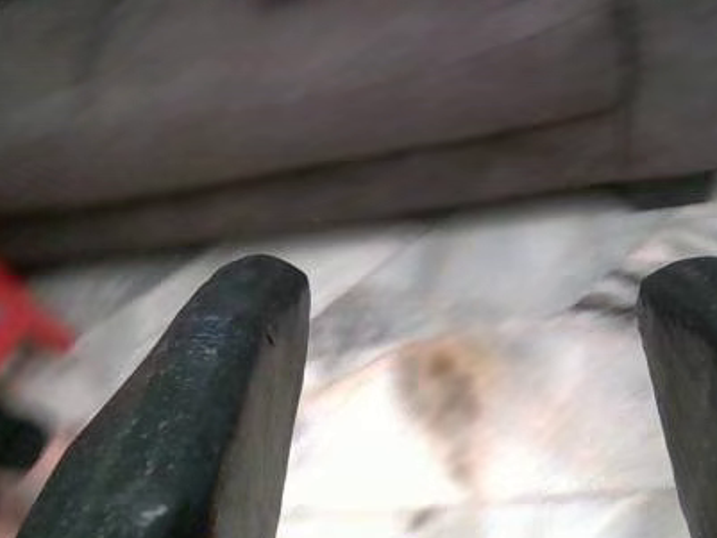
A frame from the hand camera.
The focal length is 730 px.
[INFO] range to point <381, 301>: 103.3 centimetres.
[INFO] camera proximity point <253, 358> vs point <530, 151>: Point <253, 358>.
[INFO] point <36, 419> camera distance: 82.5 centimetres.
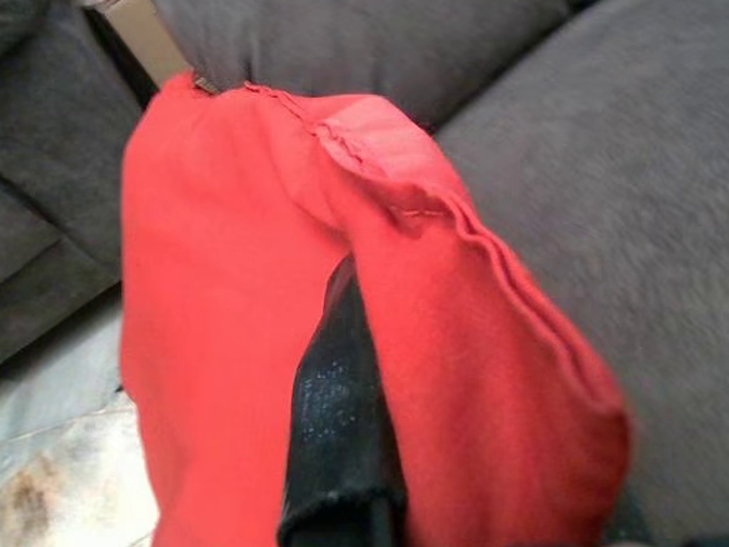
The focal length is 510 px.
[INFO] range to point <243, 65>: 21.7 centimetres.
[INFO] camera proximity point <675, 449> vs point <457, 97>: Point <675, 449>.
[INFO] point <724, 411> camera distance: 12.6 centimetres.
